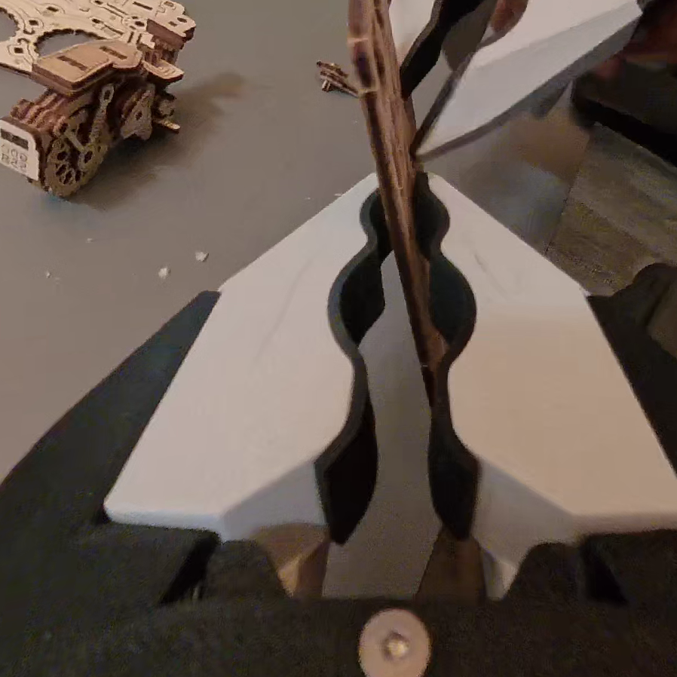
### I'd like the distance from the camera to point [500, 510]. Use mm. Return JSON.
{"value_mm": 71}

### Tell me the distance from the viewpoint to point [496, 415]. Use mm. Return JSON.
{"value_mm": 76}

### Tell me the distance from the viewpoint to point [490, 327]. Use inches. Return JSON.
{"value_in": 3.5}

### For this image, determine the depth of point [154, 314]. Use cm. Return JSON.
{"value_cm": 21.3}

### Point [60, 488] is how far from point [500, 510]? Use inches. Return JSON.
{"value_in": 1.9}

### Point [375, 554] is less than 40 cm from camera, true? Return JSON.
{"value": true}

